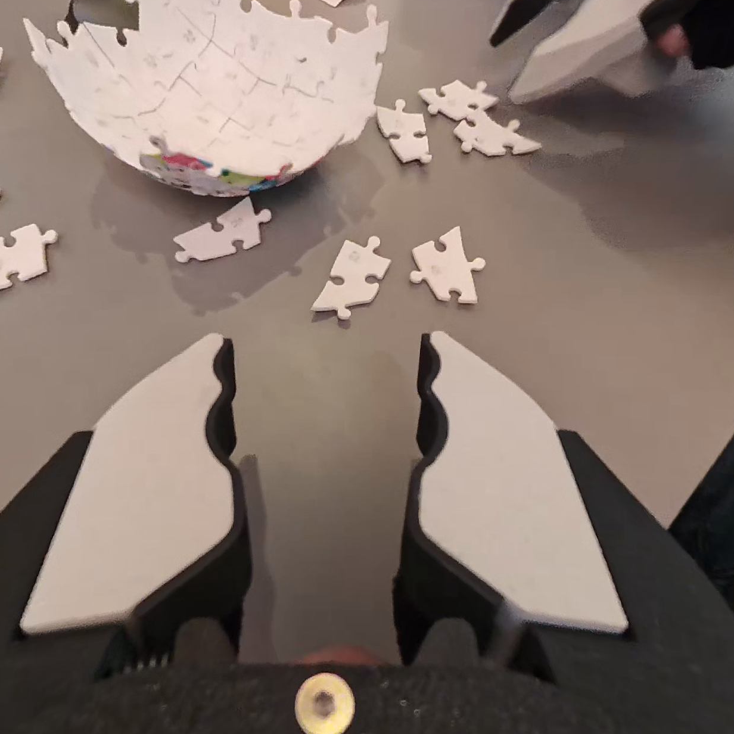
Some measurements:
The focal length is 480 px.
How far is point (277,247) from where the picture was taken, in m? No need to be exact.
0.21
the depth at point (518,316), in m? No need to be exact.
0.21
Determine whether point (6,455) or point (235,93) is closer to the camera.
point (6,455)
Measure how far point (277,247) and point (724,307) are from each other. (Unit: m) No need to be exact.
0.20
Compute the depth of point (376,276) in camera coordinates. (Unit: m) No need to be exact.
0.21
